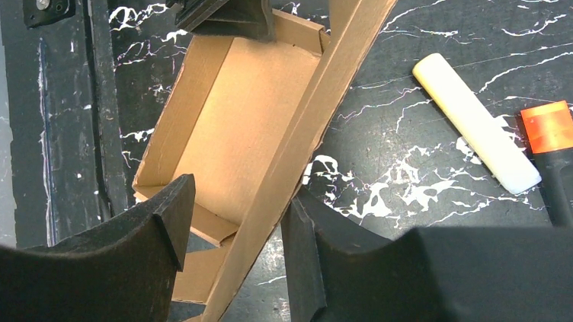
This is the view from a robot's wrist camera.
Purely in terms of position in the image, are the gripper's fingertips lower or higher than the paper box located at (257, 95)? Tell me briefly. In the image, the gripper's fingertips appear lower than the paper box located at (257, 95).
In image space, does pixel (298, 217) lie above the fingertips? No.
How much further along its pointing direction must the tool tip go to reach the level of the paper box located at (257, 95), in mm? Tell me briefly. Estimated 148 mm.
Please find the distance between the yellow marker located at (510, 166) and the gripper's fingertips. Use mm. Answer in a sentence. I'd put it at 211 mm.
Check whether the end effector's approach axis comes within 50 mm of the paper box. no
